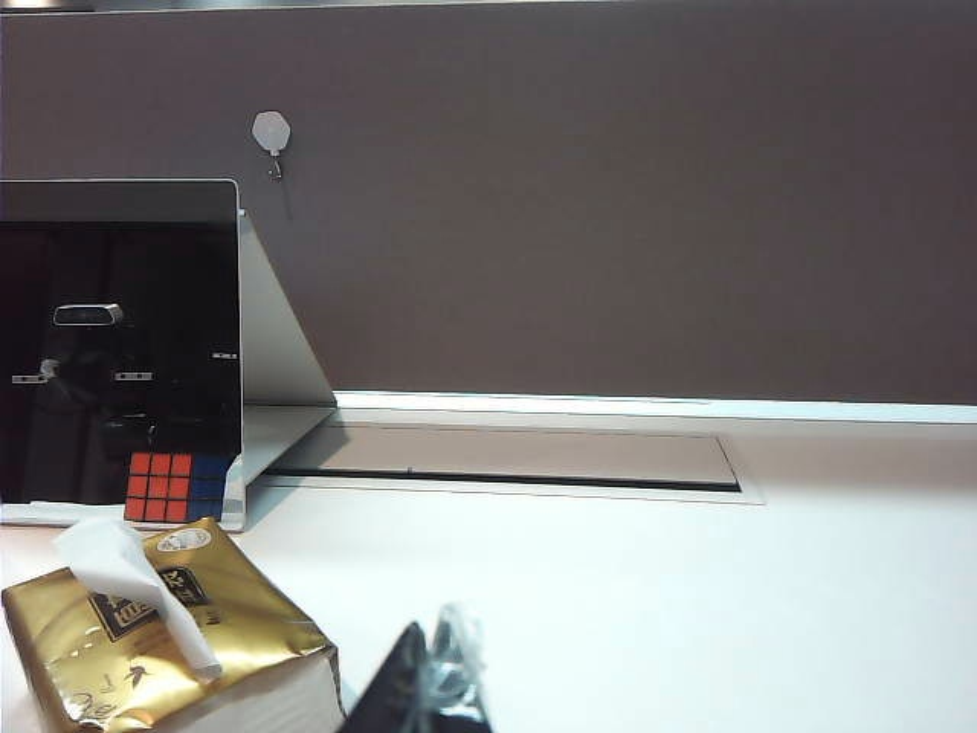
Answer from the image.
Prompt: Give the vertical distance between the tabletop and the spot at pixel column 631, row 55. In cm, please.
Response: Roughly 30.6 centimetres

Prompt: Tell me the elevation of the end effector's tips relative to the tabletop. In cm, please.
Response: Roughly 19.1 centimetres

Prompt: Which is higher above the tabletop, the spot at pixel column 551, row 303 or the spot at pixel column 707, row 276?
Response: The spot at pixel column 707, row 276

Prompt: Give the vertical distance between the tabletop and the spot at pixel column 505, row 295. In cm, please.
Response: Roughly 11.5 centimetres

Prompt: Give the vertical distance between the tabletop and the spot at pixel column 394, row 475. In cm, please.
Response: Roughly 0.0 centimetres

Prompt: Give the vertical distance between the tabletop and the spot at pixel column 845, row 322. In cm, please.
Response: Roughly 9.5 centimetres

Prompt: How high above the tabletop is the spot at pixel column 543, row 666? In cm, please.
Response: Roughly 0.0 centimetres

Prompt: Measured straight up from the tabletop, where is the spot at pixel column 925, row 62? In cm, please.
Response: Roughly 29.9 centimetres

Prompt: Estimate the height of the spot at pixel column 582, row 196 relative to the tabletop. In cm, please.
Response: Roughly 20.1 centimetres

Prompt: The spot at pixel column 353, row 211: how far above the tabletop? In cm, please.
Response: Roughly 18.8 centimetres

